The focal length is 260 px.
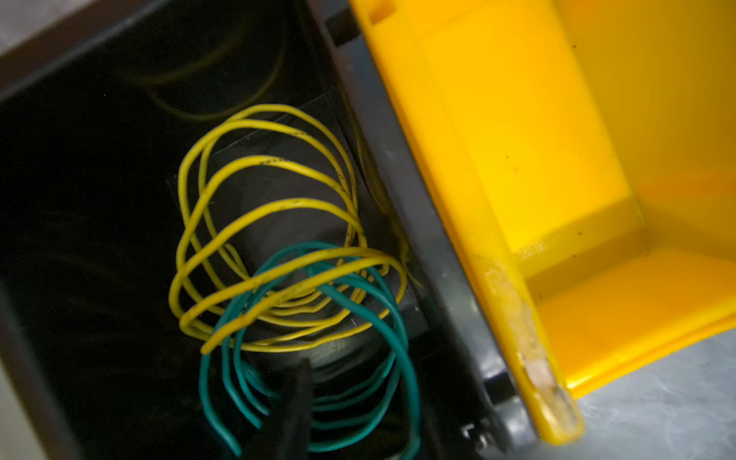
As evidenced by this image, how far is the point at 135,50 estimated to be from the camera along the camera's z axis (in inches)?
2.75

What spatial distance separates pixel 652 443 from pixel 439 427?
0.545 feet

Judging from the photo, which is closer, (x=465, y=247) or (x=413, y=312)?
(x=465, y=247)

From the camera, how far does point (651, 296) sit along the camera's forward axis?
107 mm

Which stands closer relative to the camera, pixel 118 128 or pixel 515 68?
pixel 118 128

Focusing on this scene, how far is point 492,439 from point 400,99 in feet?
0.288

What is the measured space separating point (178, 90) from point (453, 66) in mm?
123

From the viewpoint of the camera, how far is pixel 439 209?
62 mm

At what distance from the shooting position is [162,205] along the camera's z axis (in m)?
0.130

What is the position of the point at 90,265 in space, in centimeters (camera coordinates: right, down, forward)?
(-9.2, 1.3, 8.8)

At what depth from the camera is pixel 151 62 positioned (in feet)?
0.245

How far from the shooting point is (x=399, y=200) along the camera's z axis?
0.062 m

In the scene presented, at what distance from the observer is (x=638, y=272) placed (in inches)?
4.79

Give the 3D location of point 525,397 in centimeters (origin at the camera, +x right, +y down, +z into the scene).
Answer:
(4.1, 3.9, 6.3)

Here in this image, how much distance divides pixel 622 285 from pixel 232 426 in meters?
0.187

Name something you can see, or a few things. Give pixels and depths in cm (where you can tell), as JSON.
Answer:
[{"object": "black plastic bin", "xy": [418, 199], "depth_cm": 6.2}, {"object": "thin teal-green wire", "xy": [347, 301]}]

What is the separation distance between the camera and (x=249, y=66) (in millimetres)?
92

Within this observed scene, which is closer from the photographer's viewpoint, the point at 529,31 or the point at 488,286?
the point at 488,286
